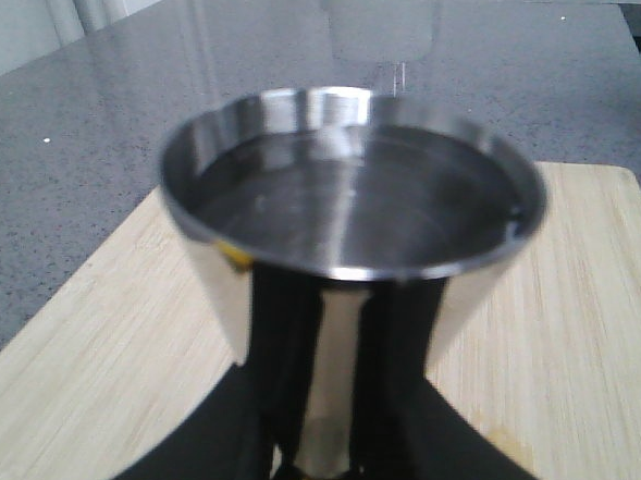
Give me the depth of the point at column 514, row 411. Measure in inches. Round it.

The z-distance from the camera to the point at column 514, row 411 is 8in.

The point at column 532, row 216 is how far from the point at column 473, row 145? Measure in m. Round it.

The point at column 473, row 145 and the point at column 532, row 216 sit about 0.02m from each other.

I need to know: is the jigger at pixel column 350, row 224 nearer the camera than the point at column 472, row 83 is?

yep

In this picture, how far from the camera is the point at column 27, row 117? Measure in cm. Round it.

From the lens, the point at column 27, row 117 is about 47cm away.

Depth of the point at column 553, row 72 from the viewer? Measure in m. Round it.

The depth of the point at column 553, row 72 is 0.48m.

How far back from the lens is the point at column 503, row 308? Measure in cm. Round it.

The depth of the point at column 503, row 308 is 23cm.

